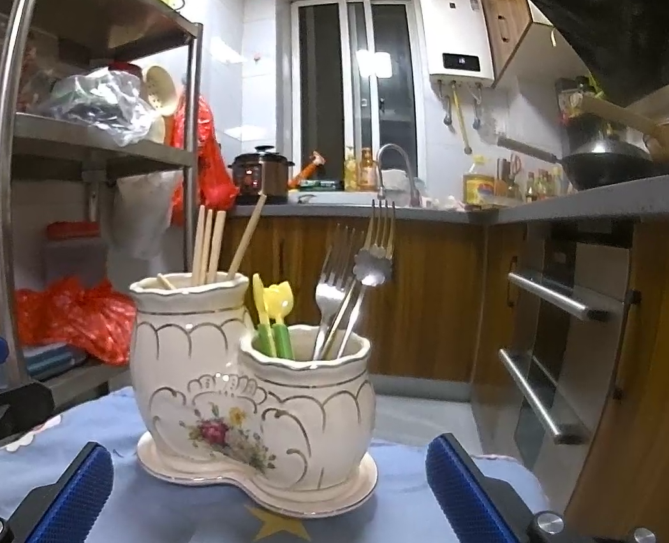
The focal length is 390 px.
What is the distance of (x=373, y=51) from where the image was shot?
83.86 inches

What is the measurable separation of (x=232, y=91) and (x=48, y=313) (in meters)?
1.72

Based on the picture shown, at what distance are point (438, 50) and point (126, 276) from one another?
1824mm

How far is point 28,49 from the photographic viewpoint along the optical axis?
0.50 meters

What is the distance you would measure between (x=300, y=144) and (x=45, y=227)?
1.67m

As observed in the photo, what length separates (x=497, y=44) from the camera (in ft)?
5.26

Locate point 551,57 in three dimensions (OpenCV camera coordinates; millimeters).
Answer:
(972, -958, 1332)

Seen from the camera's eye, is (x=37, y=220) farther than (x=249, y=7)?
No

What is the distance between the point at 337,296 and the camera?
0.904ft

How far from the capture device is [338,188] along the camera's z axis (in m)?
2.17

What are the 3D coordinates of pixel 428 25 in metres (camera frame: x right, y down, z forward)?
(0.549, -1.337, 1.776)

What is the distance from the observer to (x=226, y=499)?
0.761ft

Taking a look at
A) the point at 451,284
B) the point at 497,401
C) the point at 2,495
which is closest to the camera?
the point at 2,495

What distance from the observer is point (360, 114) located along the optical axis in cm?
218.9

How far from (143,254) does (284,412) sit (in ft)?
3.59

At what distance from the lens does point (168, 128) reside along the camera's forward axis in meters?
1.26

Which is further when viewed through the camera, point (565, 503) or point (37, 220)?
point (37, 220)

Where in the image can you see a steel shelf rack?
[29, 155]
